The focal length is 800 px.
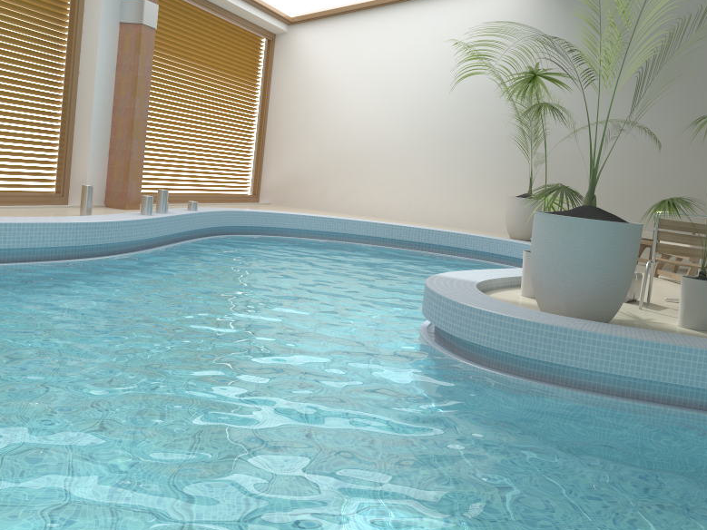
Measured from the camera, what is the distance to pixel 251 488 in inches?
101

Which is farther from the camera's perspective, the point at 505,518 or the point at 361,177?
the point at 361,177

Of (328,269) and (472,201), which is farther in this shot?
(472,201)

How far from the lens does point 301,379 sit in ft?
12.9

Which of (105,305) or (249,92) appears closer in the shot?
(105,305)

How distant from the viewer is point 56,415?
3071 millimetres

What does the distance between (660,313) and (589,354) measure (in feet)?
5.91

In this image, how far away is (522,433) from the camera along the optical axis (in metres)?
3.43

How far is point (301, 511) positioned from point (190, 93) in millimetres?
10576

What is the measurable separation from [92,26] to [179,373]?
6.64 metres

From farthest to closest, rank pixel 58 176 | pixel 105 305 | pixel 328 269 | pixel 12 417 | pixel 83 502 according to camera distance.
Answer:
pixel 58 176
pixel 328 269
pixel 105 305
pixel 12 417
pixel 83 502

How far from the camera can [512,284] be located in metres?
6.31

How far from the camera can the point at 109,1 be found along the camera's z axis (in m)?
9.27

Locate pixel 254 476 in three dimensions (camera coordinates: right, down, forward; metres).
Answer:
(-0.32, 0.69, 2.67)

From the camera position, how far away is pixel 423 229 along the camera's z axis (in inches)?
443

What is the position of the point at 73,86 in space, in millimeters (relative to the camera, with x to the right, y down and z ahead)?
(-3189, -2039, 9256)

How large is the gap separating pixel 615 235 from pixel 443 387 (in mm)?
1430

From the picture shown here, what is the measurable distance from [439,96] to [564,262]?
9.19 meters

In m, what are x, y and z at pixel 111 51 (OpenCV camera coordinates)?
(-2.83, -2.50, 9.44)

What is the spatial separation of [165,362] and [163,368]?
10cm

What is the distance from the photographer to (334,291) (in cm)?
679

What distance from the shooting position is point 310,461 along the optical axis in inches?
113

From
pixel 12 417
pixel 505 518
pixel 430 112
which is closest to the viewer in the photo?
pixel 505 518
